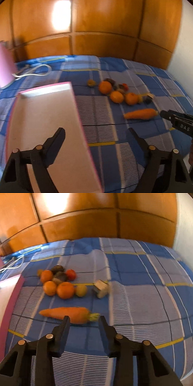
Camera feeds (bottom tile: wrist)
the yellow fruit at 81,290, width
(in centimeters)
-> 2.6 centimeters
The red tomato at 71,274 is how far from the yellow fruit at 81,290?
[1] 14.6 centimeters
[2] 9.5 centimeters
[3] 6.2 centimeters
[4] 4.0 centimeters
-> [3]
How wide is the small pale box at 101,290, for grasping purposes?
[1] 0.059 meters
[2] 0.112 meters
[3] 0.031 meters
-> [3]
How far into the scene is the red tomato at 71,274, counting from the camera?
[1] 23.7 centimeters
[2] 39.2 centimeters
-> [1]
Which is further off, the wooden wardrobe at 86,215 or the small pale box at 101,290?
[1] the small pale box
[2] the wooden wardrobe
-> [2]
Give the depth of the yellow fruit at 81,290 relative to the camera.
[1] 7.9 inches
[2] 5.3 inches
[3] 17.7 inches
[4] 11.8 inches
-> [1]
